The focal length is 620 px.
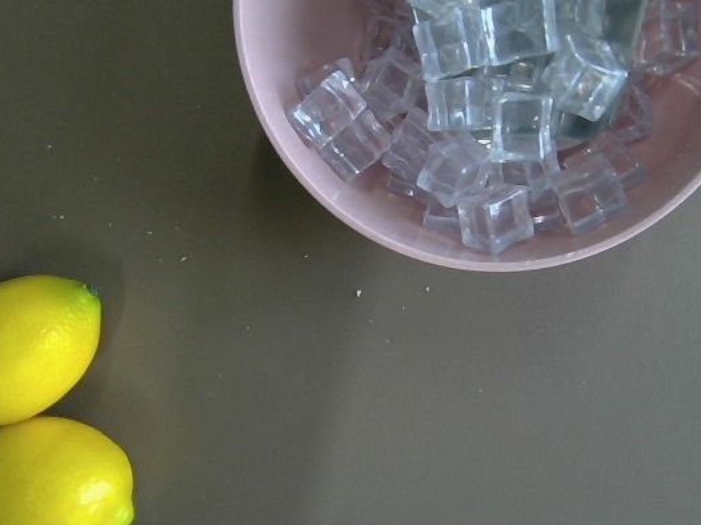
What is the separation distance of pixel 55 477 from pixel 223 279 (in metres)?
0.126

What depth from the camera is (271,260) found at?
1.119 feet

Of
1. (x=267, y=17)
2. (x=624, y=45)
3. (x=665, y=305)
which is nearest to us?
(x=624, y=45)

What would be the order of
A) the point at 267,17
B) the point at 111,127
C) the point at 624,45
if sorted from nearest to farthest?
the point at 624,45 → the point at 267,17 → the point at 111,127

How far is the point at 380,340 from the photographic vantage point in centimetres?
33.6

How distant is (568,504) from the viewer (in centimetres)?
32.9

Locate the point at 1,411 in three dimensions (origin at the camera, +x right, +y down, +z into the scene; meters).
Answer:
(-0.169, 0.072, 0.305)

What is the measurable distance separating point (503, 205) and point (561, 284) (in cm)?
9.8

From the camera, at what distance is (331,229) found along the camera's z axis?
0.336m

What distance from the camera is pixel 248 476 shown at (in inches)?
13.77

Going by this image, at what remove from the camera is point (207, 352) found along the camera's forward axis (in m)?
0.348

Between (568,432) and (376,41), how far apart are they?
0.745ft

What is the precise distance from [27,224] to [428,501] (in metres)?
0.274

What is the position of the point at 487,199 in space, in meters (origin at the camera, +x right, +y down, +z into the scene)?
(0.056, -0.026, 0.249)

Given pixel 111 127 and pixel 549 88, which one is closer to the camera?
pixel 549 88

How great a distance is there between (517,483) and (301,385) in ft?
0.426

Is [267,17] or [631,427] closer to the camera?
[267,17]

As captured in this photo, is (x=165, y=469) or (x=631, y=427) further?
(x=165, y=469)

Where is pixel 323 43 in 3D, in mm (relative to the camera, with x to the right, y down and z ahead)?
(-13, -104, 294)

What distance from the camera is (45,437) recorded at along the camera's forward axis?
0.313 m

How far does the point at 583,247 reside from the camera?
0.229m

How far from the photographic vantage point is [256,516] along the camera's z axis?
350 mm

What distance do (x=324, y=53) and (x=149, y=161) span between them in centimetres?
11.9
